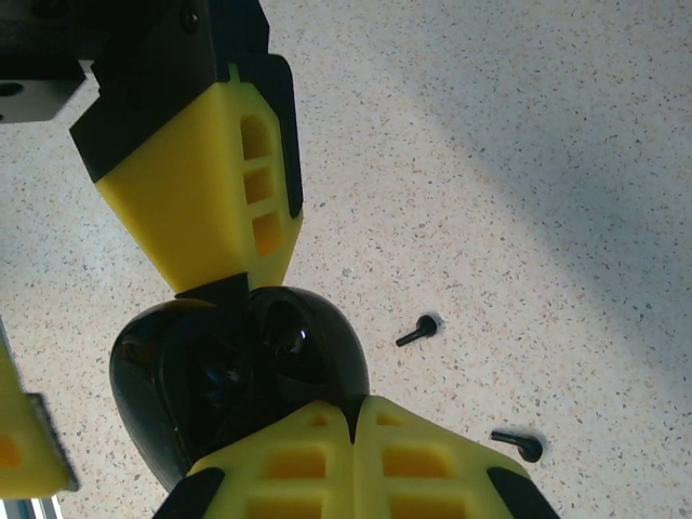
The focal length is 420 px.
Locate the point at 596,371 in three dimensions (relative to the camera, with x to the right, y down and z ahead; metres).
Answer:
(0.172, 0.075, 0.291)

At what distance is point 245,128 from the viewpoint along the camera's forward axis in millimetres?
99

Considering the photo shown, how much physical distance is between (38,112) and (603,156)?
36.8 centimetres

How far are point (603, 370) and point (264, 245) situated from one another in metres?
0.280

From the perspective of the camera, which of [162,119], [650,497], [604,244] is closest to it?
[162,119]

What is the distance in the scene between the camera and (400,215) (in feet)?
1.140

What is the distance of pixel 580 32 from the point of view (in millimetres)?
373

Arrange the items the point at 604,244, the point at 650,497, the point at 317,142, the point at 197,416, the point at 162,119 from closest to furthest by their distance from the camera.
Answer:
the point at 197,416
the point at 162,119
the point at 650,497
the point at 604,244
the point at 317,142

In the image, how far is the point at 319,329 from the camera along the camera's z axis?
0.082 metres

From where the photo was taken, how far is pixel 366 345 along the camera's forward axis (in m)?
0.321

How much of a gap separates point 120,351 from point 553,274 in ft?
1.002

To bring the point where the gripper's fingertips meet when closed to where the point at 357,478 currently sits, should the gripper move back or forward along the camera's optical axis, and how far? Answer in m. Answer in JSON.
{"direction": "back", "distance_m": 0.033}

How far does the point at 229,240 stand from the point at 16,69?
0.059 metres

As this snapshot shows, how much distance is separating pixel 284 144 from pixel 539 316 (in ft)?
0.859

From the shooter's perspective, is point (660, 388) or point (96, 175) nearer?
point (96, 175)

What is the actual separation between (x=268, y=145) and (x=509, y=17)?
388 mm

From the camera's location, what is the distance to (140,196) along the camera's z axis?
0.358 ft

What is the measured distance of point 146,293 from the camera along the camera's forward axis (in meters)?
0.362

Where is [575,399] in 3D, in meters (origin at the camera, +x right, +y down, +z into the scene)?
(0.156, 0.093, 0.288)

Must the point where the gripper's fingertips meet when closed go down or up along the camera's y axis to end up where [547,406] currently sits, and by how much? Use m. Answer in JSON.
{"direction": "down", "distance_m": 0.063}

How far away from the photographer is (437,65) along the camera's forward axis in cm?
38.6

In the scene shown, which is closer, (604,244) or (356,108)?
(604,244)

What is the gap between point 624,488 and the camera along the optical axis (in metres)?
0.268

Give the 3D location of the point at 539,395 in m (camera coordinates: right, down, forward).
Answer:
(0.133, 0.091, 0.292)

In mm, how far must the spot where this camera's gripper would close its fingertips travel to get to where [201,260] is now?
53

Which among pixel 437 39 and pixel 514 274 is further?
pixel 437 39

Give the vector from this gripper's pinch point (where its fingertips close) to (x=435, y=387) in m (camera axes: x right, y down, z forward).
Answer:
(0.062, 0.054, 0.211)
